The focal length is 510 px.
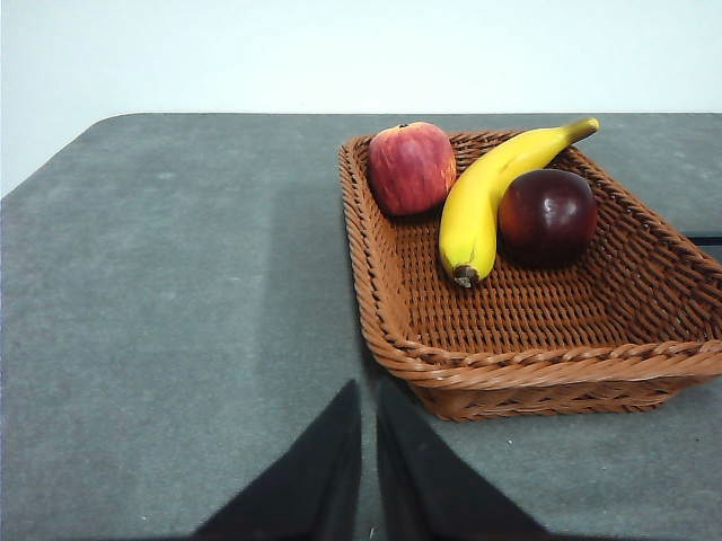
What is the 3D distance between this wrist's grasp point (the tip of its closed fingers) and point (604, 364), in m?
0.13

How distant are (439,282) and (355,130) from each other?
361mm

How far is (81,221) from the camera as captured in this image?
43.3 centimetres

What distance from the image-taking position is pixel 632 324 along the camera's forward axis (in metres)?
0.31

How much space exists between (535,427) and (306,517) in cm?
21.6

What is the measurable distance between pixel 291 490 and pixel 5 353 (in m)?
0.30

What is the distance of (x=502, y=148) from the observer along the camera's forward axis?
16.35 inches

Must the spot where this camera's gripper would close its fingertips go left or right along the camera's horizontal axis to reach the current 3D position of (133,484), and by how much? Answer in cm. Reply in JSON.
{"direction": "left", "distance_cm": 10.6}

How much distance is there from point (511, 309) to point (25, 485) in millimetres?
272

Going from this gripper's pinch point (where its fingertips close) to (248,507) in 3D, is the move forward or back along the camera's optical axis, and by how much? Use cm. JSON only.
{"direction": "back", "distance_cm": 5.0}

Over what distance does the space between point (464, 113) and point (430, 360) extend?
58.9cm

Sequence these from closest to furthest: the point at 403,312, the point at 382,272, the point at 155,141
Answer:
the point at 382,272 < the point at 403,312 < the point at 155,141

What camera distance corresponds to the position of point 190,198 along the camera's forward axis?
47.4cm

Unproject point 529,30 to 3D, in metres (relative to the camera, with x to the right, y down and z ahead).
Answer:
(0.210, -0.315, 0.675)

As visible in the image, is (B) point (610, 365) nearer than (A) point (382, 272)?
Yes

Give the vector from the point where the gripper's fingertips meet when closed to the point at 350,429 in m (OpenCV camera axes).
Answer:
(-0.005, 0.000, -0.027)

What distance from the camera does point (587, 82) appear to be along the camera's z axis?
722 mm

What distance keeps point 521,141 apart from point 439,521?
0.39 m

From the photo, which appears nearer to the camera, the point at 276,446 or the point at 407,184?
the point at 276,446

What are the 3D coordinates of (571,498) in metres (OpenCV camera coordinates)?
(0.089, 0.101, 0.228)

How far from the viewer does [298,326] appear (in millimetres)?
323

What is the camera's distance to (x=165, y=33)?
637mm

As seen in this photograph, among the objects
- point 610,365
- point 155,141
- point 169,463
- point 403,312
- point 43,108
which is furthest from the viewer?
point 43,108

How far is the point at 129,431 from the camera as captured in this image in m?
0.25

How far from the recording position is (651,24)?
68.4cm

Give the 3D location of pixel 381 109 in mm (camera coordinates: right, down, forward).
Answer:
(17, -226, 717)
